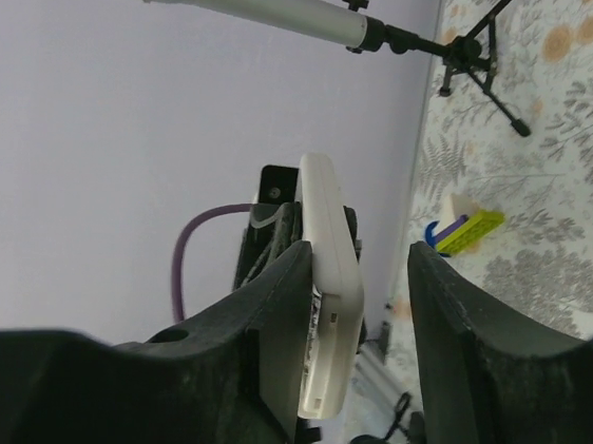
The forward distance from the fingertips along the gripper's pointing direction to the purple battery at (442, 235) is 0.241 m.
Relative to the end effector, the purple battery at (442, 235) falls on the right.
